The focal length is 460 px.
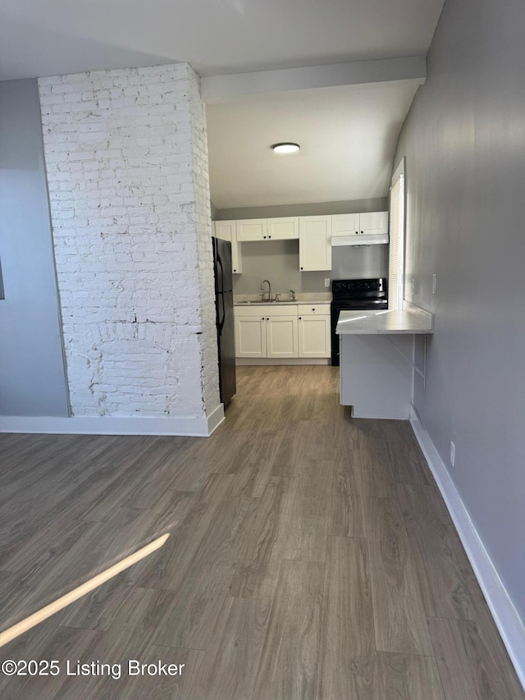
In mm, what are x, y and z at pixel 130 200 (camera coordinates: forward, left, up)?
(3537, 1022, 1152)

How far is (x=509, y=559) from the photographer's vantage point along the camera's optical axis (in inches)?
61.2

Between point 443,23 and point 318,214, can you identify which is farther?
point 318,214

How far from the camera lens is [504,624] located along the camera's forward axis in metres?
1.54

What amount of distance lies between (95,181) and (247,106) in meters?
1.43

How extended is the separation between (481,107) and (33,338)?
11.6 feet

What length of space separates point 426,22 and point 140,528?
3385 millimetres

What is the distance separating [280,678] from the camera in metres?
1.44

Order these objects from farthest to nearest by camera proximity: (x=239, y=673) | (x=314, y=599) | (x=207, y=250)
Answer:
(x=207, y=250)
(x=314, y=599)
(x=239, y=673)

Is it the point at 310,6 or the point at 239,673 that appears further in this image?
the point at 310,6

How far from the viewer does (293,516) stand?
2391mm

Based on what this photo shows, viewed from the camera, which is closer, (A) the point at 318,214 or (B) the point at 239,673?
(B) the point at 239,673

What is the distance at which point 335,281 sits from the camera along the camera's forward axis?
20.8 ft

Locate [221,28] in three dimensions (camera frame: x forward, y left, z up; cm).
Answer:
(285, 25, 200)

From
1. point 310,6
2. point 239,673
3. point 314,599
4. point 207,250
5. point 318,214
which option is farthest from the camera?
point 318,214

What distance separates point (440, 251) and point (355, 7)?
4.90 feet

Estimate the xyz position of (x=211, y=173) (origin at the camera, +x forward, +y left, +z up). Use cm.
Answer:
(567, 63, 218)

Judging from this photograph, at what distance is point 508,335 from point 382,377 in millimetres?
2373

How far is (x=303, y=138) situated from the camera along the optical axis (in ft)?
15.4

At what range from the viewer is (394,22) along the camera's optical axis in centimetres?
282

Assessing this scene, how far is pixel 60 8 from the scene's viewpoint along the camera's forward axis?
2619mm

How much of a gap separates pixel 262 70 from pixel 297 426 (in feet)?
9.14

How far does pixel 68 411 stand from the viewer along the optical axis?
388cm
